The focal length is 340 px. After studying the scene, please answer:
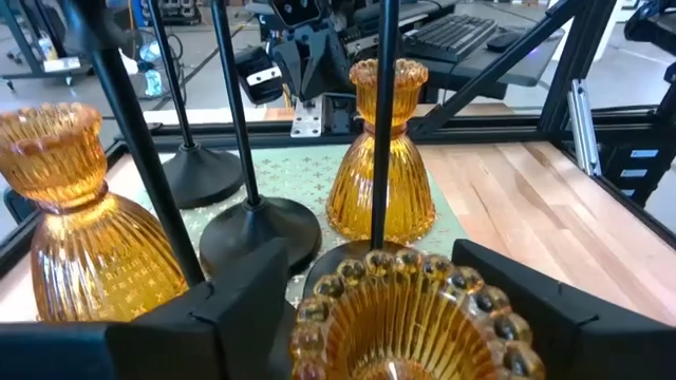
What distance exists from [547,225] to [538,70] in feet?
1.326

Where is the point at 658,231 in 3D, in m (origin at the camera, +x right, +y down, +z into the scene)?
(0.381, 0.046, 0.406)

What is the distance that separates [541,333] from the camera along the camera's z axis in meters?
0.067

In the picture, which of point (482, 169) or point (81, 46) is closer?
point (81, 46)

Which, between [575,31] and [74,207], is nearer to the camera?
[74,207]

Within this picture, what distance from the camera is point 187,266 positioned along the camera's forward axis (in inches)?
4.26

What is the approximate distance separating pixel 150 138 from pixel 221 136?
0.521 meters

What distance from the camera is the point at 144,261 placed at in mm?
156

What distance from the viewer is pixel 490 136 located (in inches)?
23.16

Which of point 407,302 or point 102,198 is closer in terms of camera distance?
point 407,302

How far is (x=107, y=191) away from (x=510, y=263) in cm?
16.1

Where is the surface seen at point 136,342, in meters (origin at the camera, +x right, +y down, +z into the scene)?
(-0.024, 0.018, 0.040)

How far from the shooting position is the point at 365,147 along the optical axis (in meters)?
0.201

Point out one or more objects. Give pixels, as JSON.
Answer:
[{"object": "amber holder", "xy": [316, 316]}]

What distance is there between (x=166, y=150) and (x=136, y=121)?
1.741ft

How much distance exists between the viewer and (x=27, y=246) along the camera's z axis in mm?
408

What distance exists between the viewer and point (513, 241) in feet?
1.311

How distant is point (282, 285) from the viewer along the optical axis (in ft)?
0.321
